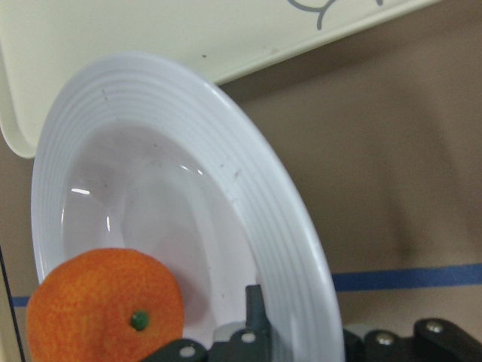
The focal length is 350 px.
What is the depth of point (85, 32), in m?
0.250
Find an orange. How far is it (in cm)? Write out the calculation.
Position in the image: (87, 311)
Edges: (28, 305), (182, 305)
Size in pixels = 182 - 28 = 154 px
Physical size ≈ 7.0 cm
Depth = focal length · physical size / size in pixels = 350 · 7.0 / 154 = 15.9 cm
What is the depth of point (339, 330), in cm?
11.3
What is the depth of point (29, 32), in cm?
27.7
